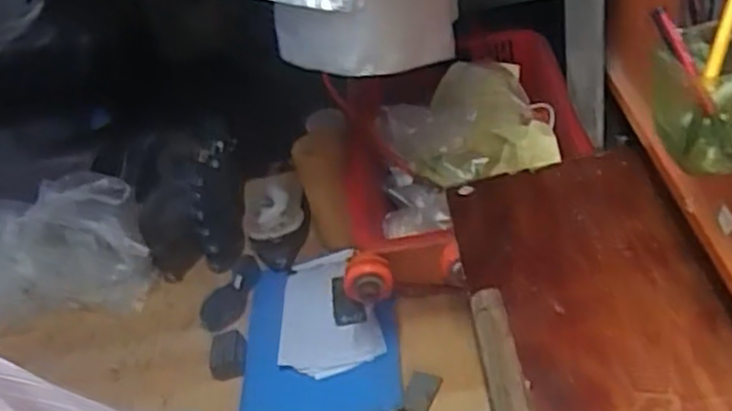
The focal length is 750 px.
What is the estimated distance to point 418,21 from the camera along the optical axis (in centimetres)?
78.4

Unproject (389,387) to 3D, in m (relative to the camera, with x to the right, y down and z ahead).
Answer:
(0.032, 0.245, 1.007)

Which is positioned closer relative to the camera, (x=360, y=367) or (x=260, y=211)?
(x=360, y=367)

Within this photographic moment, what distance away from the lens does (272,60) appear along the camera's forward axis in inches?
108.39

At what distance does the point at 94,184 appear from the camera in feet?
4.166

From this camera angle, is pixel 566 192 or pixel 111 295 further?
pixel 111 295

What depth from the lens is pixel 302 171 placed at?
3.811ft

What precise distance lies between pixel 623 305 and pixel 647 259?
7.5cm

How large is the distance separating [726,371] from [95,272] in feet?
3.207

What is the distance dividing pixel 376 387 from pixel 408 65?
446mm

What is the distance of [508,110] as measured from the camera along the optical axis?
1.245m

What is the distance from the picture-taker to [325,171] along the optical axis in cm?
113.3

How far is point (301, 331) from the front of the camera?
112.1 centimetres

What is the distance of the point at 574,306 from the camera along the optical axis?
30.99 inches

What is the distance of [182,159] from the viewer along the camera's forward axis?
51.15 inches

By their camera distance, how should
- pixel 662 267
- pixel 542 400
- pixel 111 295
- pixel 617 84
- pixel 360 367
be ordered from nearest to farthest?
1. pixel 542 400
2. pixel 662 267
3. pixel 617 84
4. pixel 360 367
5. pixel 111 295

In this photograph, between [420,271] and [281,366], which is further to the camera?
[281,366]

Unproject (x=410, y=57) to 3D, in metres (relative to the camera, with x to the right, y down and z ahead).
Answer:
(0.047, -0.157, 0.799)

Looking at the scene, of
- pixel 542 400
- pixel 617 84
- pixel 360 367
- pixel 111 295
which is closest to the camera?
pixel 542 400

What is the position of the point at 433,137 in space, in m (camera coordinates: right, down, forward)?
(0.111, -0.112, 1.235)

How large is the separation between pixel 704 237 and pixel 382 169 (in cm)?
60.9

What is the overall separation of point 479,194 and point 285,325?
1.198 feet

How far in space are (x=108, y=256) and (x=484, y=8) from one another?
34.71 inches
